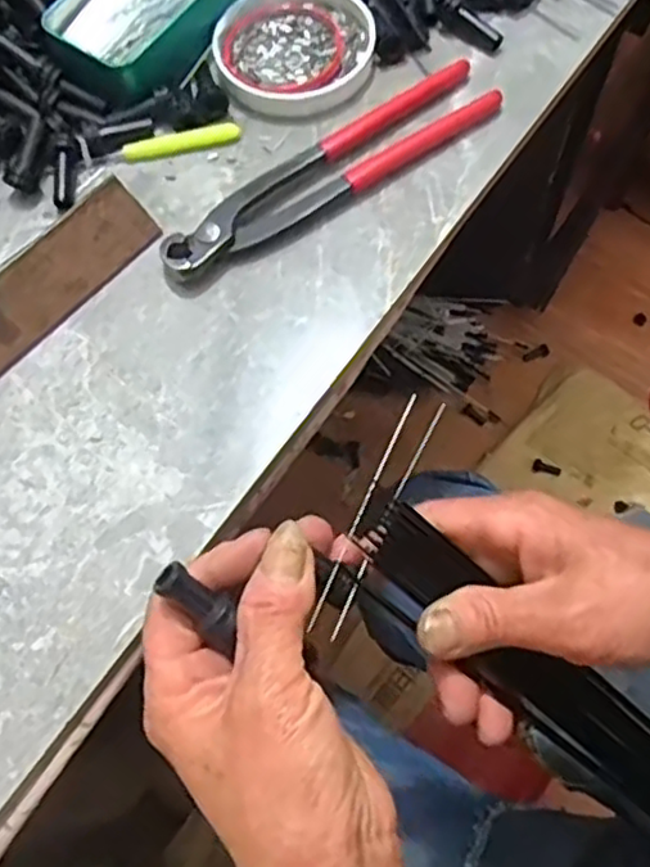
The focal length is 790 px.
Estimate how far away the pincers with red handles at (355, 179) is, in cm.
40.5
